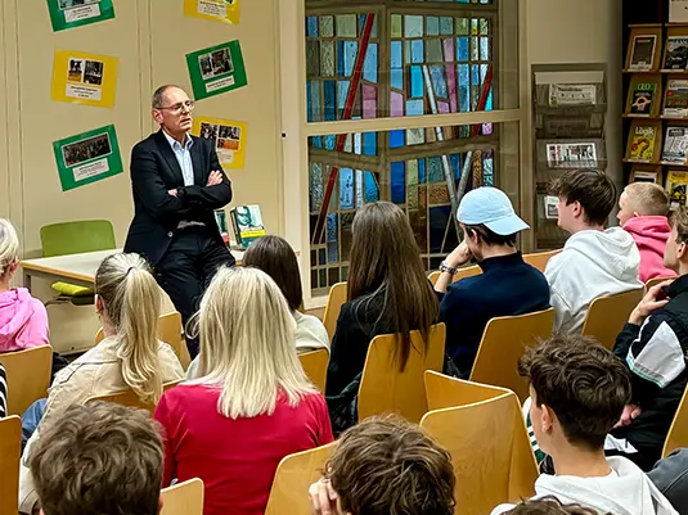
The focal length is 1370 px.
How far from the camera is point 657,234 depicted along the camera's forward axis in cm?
635

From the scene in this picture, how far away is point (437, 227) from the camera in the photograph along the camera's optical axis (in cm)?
1080

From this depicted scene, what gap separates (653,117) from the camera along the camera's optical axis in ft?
37.1

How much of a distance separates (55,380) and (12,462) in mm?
493

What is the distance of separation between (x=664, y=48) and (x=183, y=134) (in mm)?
5486

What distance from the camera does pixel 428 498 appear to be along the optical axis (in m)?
2.30

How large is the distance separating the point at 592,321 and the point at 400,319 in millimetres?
1000

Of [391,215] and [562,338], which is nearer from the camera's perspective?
[562,338]

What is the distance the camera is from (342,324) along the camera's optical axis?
4.92 metres

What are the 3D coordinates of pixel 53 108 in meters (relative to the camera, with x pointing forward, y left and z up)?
(8.21, 1.76, 0.91)

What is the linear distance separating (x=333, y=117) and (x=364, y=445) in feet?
25.5

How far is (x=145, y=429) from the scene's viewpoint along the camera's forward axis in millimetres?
2310

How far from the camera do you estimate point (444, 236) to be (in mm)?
10846

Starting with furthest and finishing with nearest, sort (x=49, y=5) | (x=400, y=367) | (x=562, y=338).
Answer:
(x=49, y=5) → (x=400, y=367) → (x=562, y=338)

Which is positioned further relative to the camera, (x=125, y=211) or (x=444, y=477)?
(x=125, y=211)

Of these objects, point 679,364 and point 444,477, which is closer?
point 444,477

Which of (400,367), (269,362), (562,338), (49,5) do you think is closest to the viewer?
(562,338)

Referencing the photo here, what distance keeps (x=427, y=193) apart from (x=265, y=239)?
19.4ft

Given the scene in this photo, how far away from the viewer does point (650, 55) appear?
1139 centimetres

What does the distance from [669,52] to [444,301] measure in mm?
6513

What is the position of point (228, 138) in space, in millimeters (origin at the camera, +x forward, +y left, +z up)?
(9079, 774, 801)

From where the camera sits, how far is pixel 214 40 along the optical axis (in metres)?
8.92

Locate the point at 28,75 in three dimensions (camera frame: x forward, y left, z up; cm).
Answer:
(809, 189, 110)
